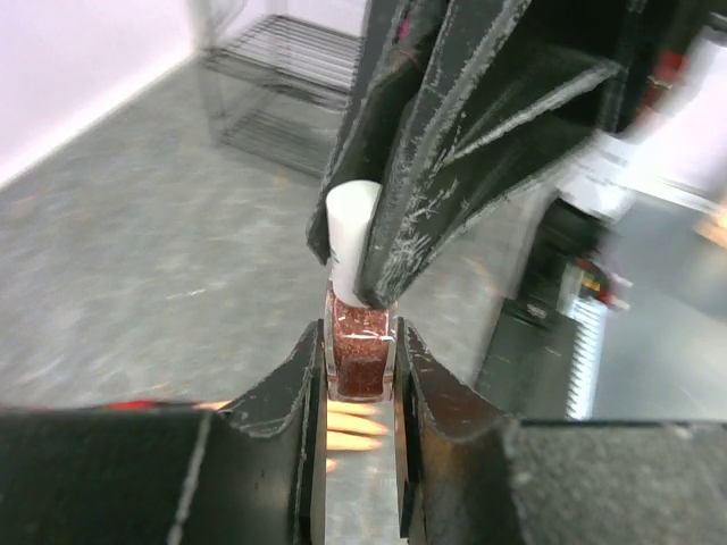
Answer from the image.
glittery bottle pixel: (360, 353)
